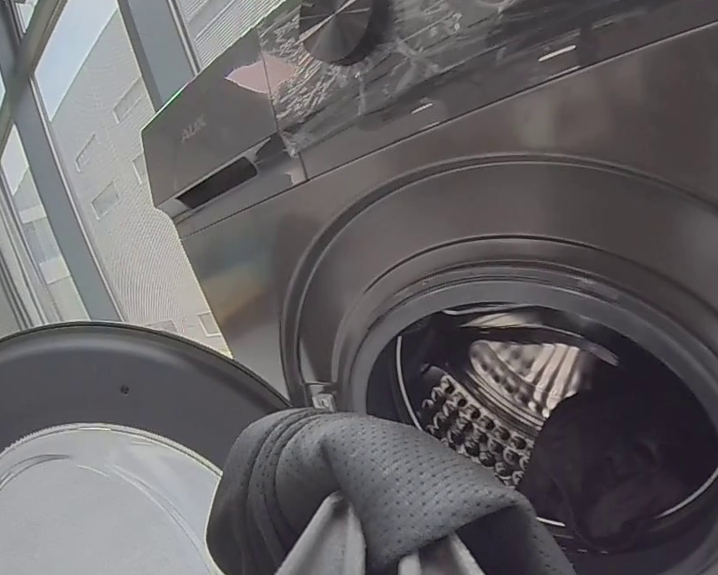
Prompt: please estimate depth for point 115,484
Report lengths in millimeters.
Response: 355 millimeters

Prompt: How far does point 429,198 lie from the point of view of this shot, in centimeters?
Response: 27.7 centimeters

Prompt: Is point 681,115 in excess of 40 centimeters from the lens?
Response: no

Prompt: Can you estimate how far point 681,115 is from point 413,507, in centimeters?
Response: 20.4 centimeters

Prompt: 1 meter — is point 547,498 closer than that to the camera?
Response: yes

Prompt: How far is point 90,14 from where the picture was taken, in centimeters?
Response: 158.4 centimeters

